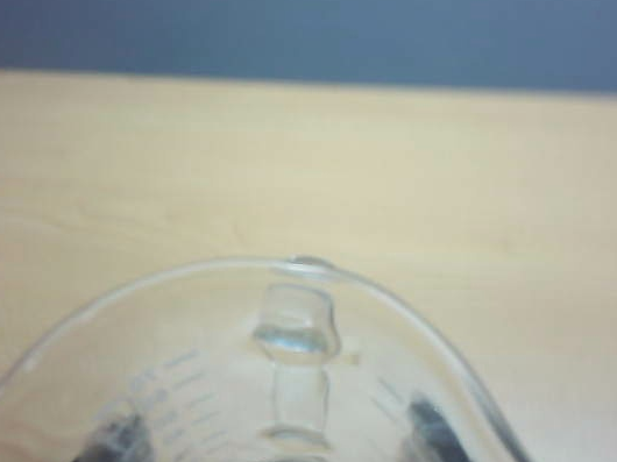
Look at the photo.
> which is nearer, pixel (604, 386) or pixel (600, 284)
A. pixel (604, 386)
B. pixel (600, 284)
A. pixel (604, 386)
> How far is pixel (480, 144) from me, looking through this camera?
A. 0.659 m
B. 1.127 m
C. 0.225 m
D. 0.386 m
D. 0.386 m
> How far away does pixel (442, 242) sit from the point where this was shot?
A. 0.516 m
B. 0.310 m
B. 0.310 m
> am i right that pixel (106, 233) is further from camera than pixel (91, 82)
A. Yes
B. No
B. No
